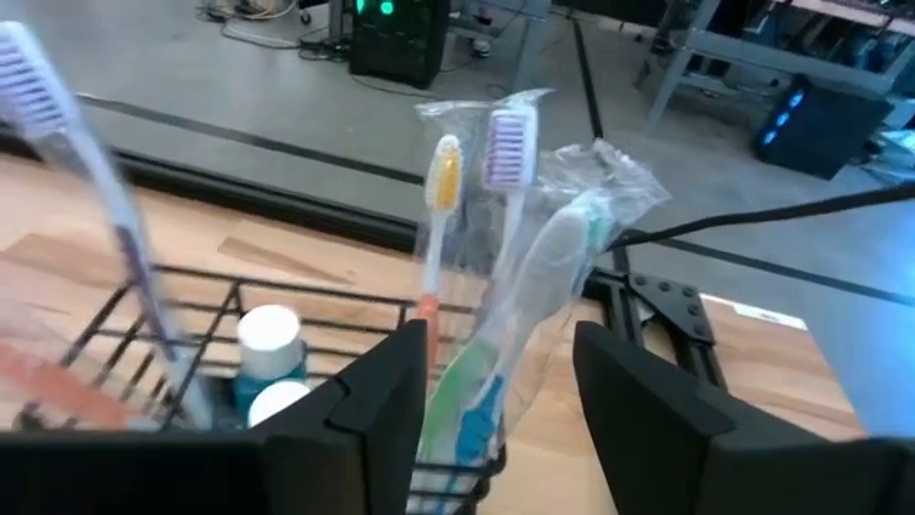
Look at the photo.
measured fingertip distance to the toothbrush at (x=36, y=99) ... 6.1 in
